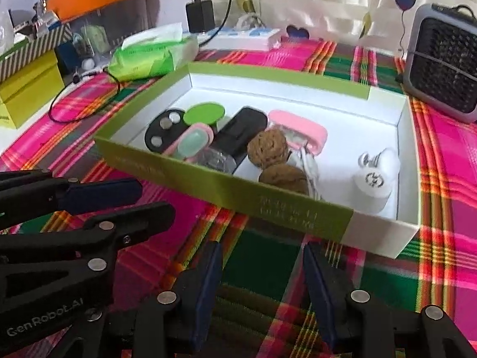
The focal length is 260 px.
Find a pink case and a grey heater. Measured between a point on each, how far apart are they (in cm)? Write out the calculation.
Pink case: at (313, 131), depth ~ 18.5 cm
Grey heater: at (453, 57), depth ~ 20.0 cm
Difference across the image ~ 20.9 cm
Depth difference = 20.0 - 18.5 = 1.5 cm
Straight-line distance = sqrt(difference across the image**2 + depth difference**2) = sqrt(20.9**2 + 1.5**2) = 21.0 cm
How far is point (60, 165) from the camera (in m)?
0.211
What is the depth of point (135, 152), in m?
0.161
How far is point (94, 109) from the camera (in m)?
0.286
